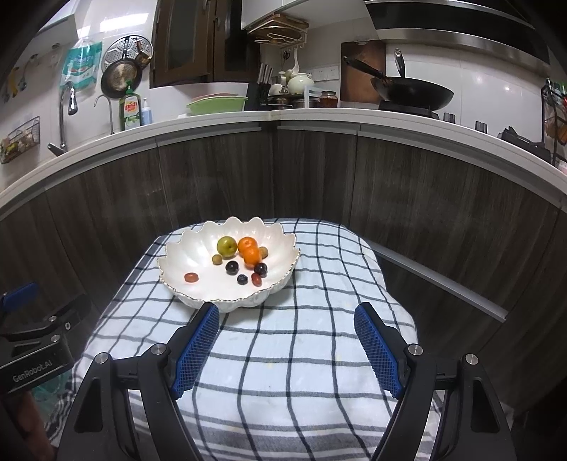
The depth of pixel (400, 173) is 19.2 inches.
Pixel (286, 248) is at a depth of 18.2 inches.
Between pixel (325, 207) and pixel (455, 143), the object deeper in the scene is pixel (325, 207).
